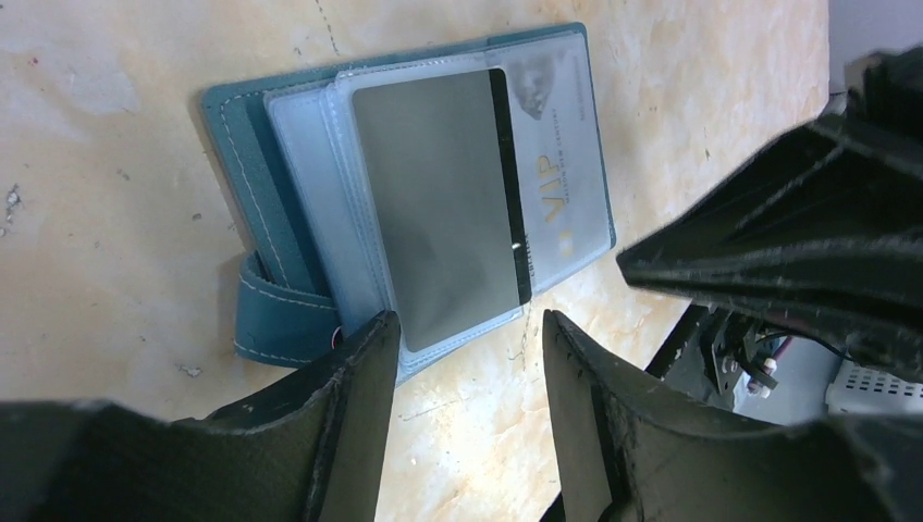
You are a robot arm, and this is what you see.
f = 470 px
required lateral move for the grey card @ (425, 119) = left
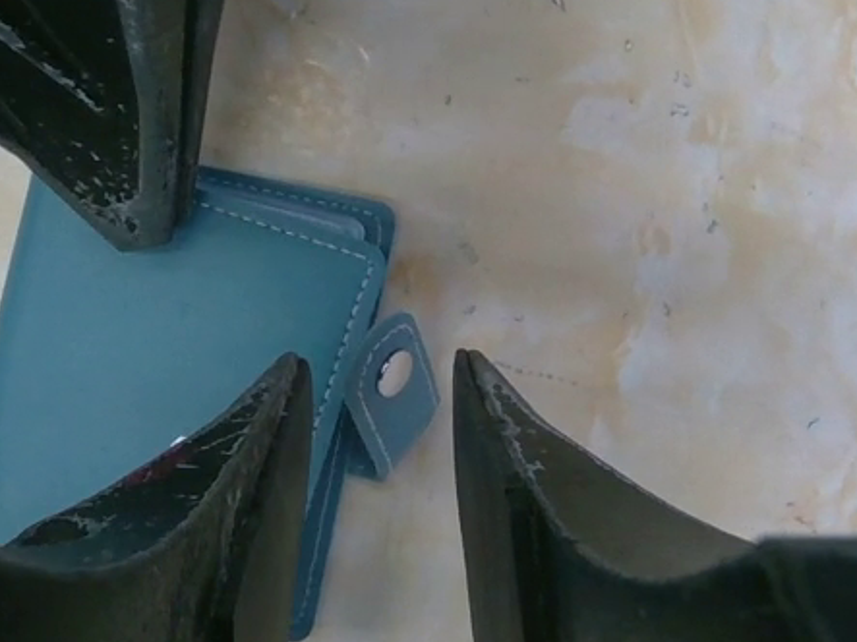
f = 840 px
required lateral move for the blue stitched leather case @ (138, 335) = left
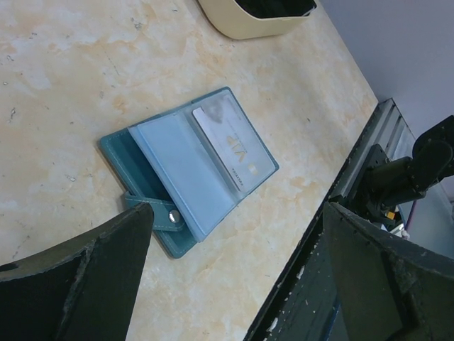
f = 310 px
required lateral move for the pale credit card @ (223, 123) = left
